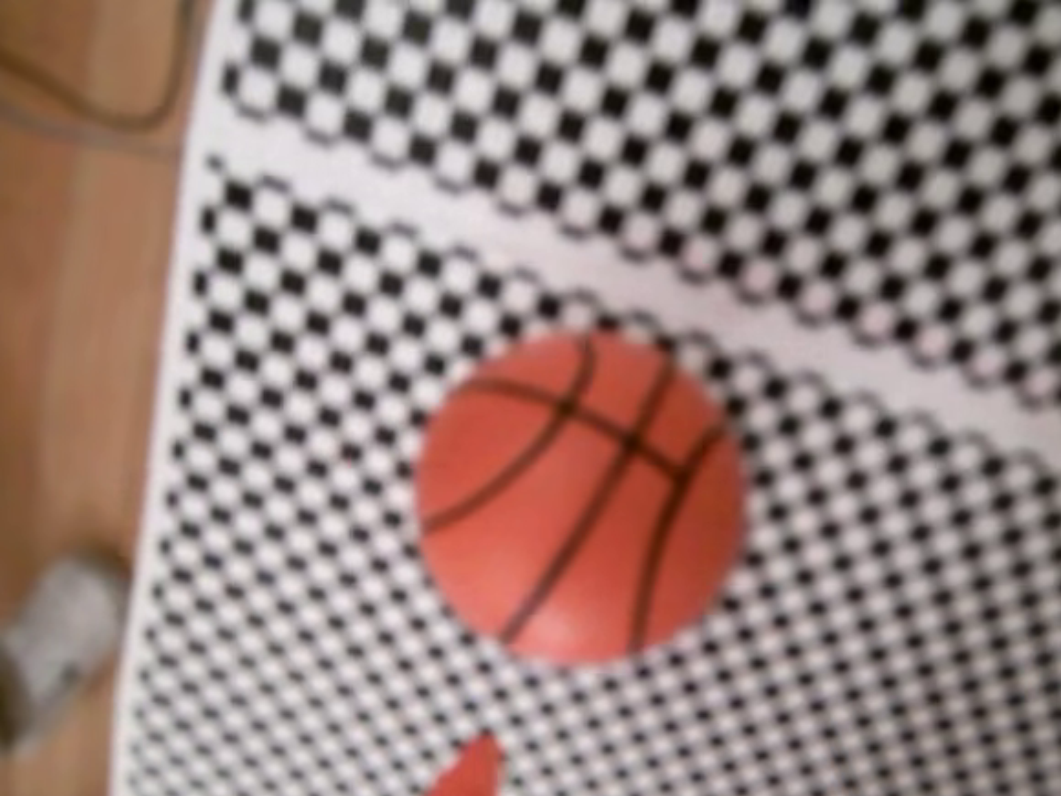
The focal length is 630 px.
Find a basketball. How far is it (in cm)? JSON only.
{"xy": [578, 484], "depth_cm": 8.9}
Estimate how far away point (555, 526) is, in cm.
8.9
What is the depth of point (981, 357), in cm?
13.9
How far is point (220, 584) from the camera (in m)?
0.16
